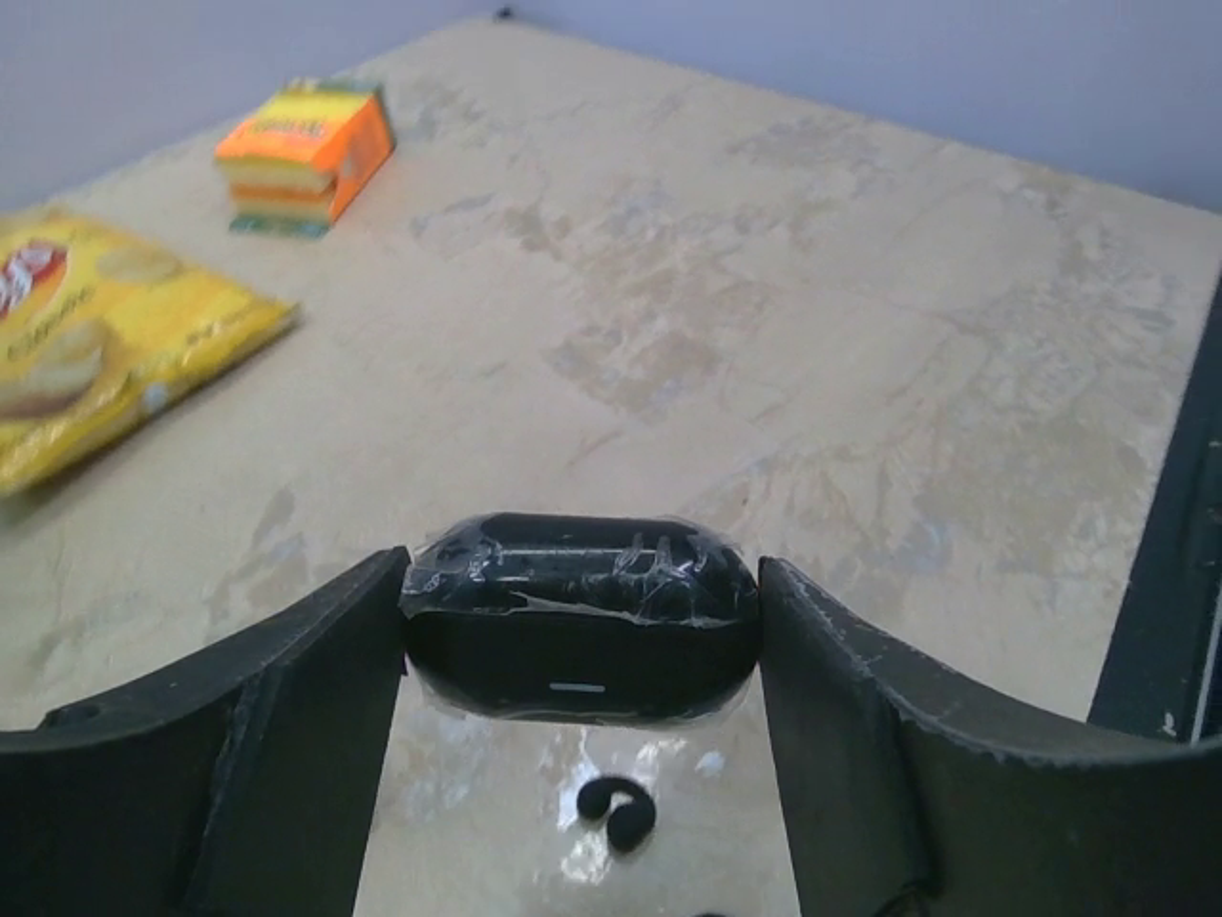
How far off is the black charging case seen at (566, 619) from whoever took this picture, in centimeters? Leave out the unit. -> 12.6
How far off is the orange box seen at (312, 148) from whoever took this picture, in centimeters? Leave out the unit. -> 47.6
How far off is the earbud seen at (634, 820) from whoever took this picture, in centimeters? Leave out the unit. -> 24.6
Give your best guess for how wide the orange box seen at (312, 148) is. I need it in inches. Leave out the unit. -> 4.6
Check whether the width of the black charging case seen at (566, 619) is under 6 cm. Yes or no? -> Yes.
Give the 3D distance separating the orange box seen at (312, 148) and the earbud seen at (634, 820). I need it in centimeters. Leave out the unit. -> 44.6
